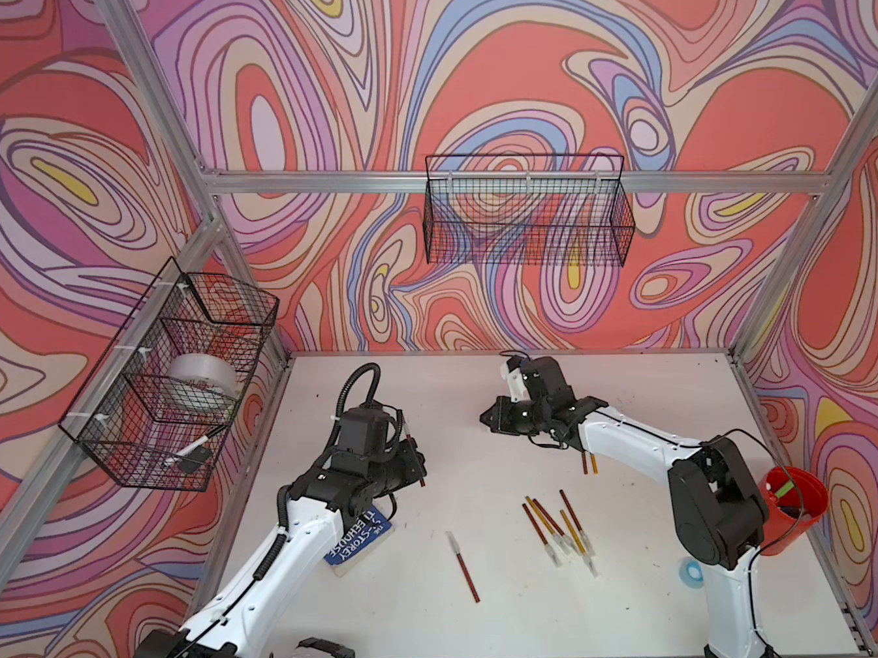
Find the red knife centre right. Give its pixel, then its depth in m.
(587, 542), 0.906 m
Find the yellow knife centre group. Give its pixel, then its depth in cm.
(527, 499), 96.7 cm
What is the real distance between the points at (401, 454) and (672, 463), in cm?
39.0
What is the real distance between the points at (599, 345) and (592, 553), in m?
0.57
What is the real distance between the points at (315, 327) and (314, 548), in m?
0.81
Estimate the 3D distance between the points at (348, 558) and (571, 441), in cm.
45.5
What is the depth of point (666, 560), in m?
0.89
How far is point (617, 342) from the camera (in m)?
1.26
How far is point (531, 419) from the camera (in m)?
0.83
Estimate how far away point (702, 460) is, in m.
0.58
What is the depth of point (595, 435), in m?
0.68
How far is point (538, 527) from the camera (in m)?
0.93
